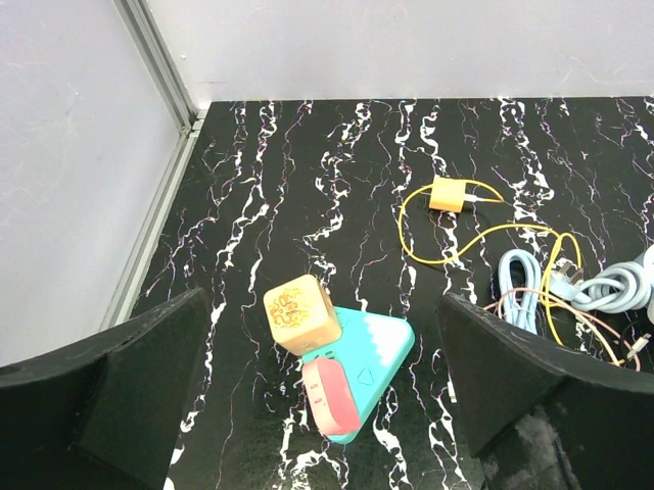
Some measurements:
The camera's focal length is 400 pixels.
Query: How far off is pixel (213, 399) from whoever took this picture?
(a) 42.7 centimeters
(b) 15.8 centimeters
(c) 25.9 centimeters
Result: a
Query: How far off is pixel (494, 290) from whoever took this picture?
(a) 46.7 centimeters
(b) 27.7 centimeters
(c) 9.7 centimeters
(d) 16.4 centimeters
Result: a
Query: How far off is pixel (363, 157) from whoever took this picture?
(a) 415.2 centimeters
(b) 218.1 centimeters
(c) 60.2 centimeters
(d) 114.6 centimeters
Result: c
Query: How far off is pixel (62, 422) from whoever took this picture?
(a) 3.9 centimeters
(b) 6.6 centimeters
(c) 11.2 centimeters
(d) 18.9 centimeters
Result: b
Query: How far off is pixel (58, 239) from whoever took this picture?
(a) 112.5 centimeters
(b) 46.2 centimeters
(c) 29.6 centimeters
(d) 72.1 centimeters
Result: b
